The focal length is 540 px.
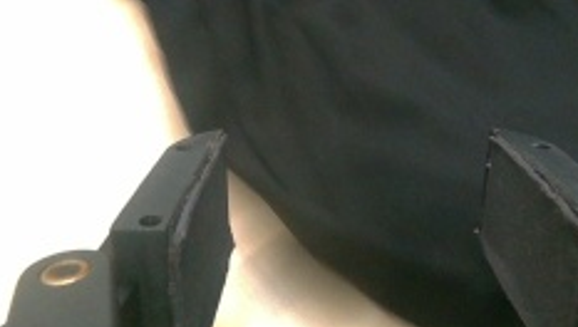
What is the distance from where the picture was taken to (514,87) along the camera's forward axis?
0.197m

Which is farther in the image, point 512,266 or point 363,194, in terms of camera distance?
point 363,194

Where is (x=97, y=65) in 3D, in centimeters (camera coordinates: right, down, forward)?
(-6.3, -3.3, 17.8)

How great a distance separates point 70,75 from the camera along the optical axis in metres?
0.175

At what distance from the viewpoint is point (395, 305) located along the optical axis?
147 mm

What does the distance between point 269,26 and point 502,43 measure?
0.092 m

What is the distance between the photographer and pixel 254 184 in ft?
0.543

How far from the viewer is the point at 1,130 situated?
0.533 ft

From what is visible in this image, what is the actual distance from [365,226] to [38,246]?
0.090 metres

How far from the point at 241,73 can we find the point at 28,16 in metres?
0.075

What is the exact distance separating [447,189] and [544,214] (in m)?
0.088

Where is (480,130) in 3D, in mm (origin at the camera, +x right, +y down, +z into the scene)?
(67, -12, 185)

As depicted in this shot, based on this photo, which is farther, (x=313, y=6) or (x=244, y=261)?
(x=313, y=6)

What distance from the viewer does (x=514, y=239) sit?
0.293ft

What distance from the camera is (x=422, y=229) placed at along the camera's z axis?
0.522ft

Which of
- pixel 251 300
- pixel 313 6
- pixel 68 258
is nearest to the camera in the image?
pixel 68 258

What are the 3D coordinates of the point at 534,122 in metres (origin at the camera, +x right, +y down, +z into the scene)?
(0.088, -0.015, 0.190)

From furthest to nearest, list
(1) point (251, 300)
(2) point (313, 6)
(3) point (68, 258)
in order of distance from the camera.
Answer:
1. (2) point (313, 6)
2. (1) point (251, 300)
3. (3) point (68, 258)

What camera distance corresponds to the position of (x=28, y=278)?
0.068m

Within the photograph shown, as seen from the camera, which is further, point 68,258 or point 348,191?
point 348,191

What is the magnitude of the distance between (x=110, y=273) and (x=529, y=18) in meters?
0.202

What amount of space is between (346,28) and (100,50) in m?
0.089

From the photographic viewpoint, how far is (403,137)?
178 millimetres
